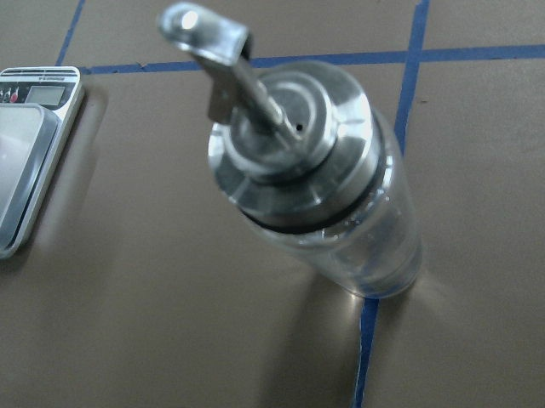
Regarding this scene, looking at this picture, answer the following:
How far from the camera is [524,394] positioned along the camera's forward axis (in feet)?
0.678

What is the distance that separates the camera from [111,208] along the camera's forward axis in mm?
356

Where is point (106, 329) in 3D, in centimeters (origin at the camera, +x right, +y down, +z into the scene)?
(-13.5, 10.3, 31.9)

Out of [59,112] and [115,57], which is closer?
[59,112]

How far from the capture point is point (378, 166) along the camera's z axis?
0.118 metres

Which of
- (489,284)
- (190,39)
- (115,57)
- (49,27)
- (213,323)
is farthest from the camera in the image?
(49,27)

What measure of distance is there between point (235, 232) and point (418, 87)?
0.170 m

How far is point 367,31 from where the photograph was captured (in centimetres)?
31.0

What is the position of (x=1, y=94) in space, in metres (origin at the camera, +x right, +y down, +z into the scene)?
(-0.308, -0.123, 0.444)

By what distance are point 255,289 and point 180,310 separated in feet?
0.208

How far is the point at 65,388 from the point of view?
31.7 cm

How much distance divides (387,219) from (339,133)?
5.1 centimetres

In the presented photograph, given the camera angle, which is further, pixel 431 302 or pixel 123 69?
pixel 123 69

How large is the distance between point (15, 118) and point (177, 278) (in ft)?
0.817

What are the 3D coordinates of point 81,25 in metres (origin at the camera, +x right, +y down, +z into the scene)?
(-0.225, -0.208, 0.460)

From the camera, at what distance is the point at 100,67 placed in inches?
16.63

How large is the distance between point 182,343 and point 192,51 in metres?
0.252

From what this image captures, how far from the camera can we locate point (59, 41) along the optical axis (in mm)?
469

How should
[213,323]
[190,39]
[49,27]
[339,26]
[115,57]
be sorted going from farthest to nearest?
[49,27] → [115,57] → [339,26] → [213,323] → [190,39]

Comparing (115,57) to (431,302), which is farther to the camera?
(115,57)

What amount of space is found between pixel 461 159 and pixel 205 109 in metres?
0.212

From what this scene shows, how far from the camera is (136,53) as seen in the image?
1.336ft

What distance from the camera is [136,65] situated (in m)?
0.402
